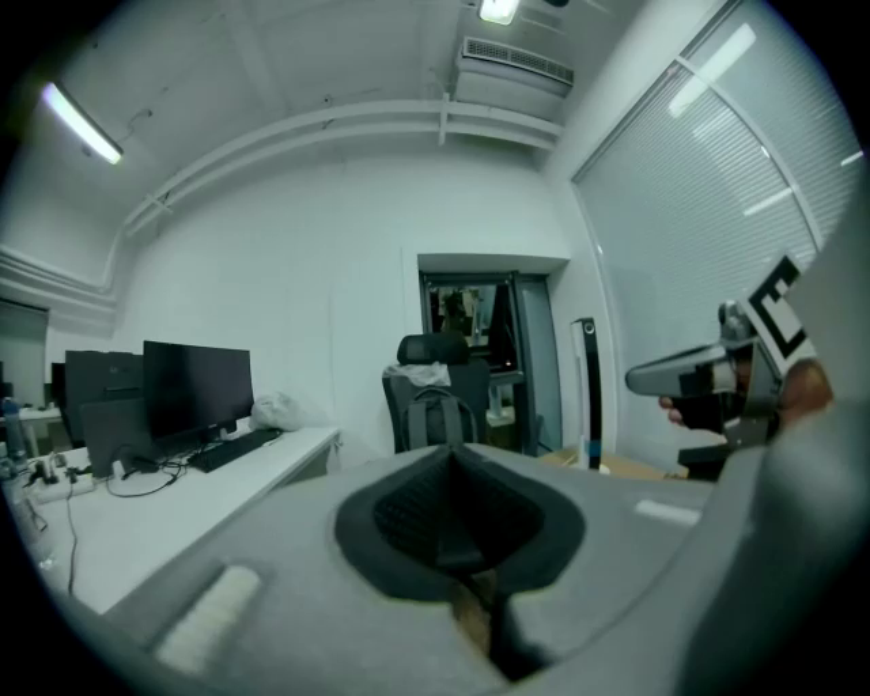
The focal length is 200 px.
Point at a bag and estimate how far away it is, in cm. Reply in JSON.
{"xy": [437, 416], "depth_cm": 75.4}
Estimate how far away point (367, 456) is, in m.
1.11
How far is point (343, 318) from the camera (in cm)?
117.8
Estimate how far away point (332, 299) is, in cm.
118.1
